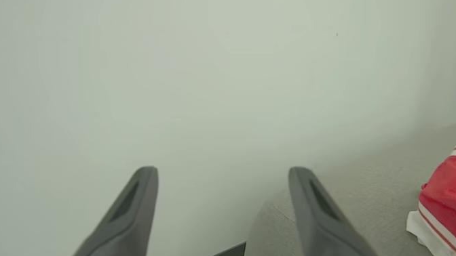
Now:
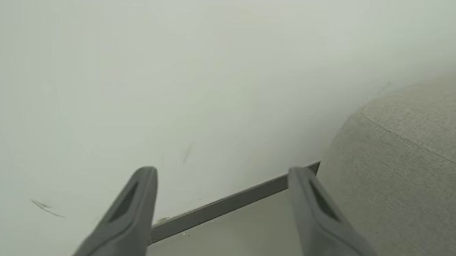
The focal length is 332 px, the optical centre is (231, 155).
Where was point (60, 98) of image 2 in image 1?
[24, 196]
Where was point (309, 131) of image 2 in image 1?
[248, 210]
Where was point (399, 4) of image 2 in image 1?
[313, 105]
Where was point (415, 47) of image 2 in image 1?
[334, 136]
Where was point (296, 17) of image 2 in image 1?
[226, 122]
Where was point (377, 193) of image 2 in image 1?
out of view
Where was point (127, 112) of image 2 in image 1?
[82, 204]
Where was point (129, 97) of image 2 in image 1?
[84, 192]
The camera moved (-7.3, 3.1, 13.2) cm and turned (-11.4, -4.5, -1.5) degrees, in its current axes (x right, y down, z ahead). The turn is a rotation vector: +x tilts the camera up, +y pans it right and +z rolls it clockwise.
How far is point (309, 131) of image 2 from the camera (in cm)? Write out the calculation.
Match in image 1: (248, 210)
Lens distortion: small
Corrected for the turn = (248, 210) rotated by (11.4, 4.5, 1.5) degrees = (273, 144)
Shift in x = 273 − 309 = -36 px
Pixels from centre = 273 − 231 = 42 px
Depth = (focal length × move right − pixels from centre × move ahead) / shift = (332 × (-7.3) − 42 × 13.2) / (-36) = (-2423.6 − 554.4) / (-36) = -2978 / (-36) = 82.7 cm
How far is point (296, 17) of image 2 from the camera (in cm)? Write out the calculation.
Match in image 1: (226, 122)
Lens distortion: small
Corrected for the turn = (226, 122) rotated by (11.4, 4.5, 1.5) degrees = (254, 53)
Shift in x = 254 − 296 = -42 px
Pixels from centre = 254 − 231 = 23 px
Depth = (focal length × move right − pixels from centre × move ahead) / shift = (332 × (-7.3) − 23 × 13.2) / (-42) = (-2423.6 − 303.6) / (-42) = -2727.2 / (-42) = 64.9 cm
